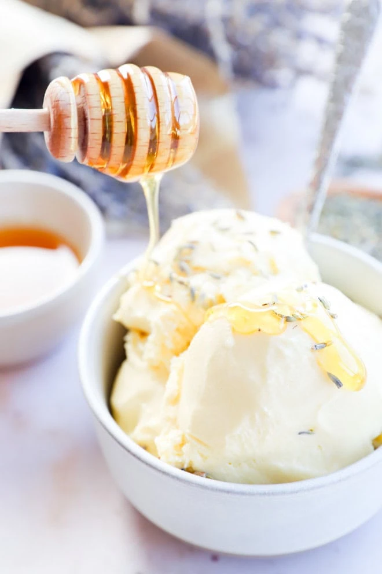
(1) Please tell me the depth of pixel (286, 466) as seen from the camera. I need it in cm. Answer in JSON.
Solution: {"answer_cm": 26.1}
(2) depth from camera for the honey dripping from dipper at pixel (136, 127)
I need it in cm. Answer in JSON.
Solution: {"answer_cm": 25.7}
(3) The honey drizzle stream at pixel (309, 323) — depth? I need it in cm. Answer in JSON.
Solution: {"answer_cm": 26.4}
(4) Find which of pixel (250, 436) and pixel (84, 280) lies farther from the camera. Answer in JSON.
Solution: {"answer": "pixel (84, 280)"}
(5) How far is the scoop of ice cream at pixel (206, 275) from where the picture was taken? I need it in cm. Answer in JSON.
Solution: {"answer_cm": 30.2}
